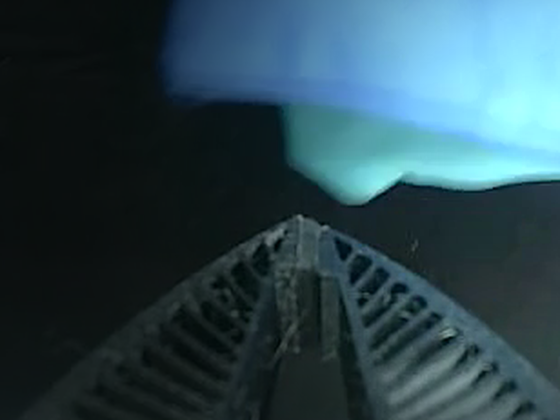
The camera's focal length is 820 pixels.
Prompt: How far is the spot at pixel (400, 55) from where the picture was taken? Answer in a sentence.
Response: The distance from the camera to the spot at pixel (400, 55) is 6.6 inches.

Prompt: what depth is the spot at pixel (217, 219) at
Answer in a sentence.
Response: The depth of the spot at pixel (217, 219) is 10.3 inches.

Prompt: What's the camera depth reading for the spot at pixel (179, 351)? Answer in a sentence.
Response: The spot at pixel (179, 351) sits 4.2 inches from the camera.

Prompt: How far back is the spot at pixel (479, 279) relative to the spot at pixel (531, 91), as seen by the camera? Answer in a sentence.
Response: From the viewpoint, the spot at pixel (479, 279) is farther than the spot at pixel (531, 91) by approximately 3.9 inches.

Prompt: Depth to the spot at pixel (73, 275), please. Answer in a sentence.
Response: The camera's distance to the spot at pixel (73, 275) comes out to 10.2 inches.

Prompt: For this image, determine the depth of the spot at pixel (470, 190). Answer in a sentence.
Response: The image puts the spot at pixel (470, 190) at a depth of 10.5 inches.

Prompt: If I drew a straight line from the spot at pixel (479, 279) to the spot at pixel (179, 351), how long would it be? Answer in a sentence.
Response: A string stretched from the spot at pixel (479, 279) to the spot at pixel (179, 351) would measure 7.1 inches.

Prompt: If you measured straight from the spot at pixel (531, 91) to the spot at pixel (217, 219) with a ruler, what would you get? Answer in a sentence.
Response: As the crow flies, the spot at pixel (531, 91) to the spot at pixel (217, 219) is 4.7 inches.

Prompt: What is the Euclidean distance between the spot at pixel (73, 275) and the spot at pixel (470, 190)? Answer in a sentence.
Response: The distance from the spot at pixel (73, 275) to the spot at pixel (470, 190) is 5.0 inches.

